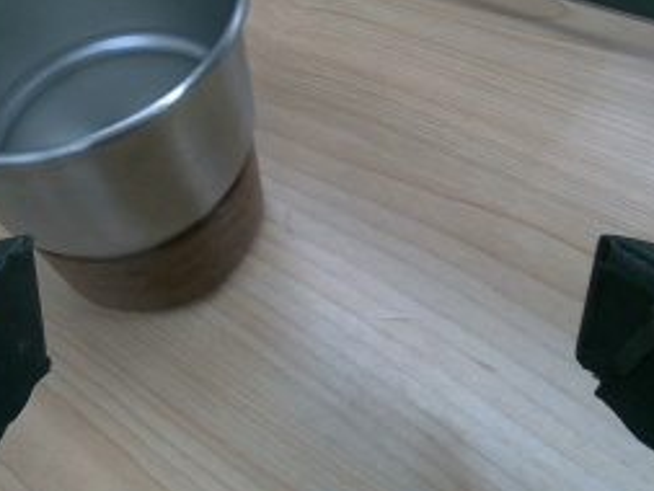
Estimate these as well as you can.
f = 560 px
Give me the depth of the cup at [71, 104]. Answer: About 15.4 centimetres from the camera.
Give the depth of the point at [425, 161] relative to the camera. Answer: Roughly 18.6 centimetres from the viewpoint.
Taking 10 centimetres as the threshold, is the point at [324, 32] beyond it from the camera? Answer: yes
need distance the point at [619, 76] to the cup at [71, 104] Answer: Roughly 18.1 centimetres in a straight line.
